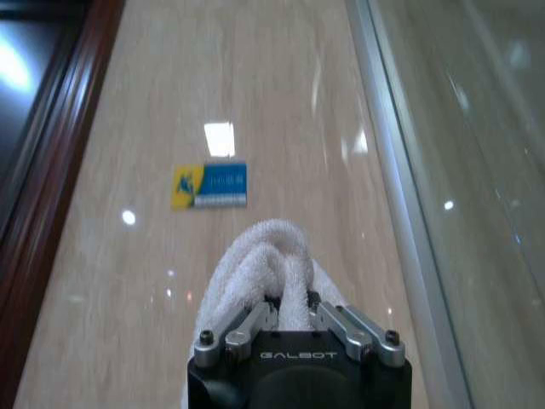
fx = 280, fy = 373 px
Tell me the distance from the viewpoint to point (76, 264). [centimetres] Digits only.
40.1
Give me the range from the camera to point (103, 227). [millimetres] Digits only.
424
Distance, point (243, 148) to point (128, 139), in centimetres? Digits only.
20.6
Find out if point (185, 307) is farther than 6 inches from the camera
yes
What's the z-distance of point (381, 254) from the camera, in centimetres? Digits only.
40.8
